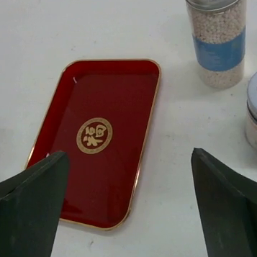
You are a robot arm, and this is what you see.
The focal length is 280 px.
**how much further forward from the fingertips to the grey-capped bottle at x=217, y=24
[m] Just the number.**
0.169

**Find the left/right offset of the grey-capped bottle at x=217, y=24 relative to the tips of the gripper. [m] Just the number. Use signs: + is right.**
0.083

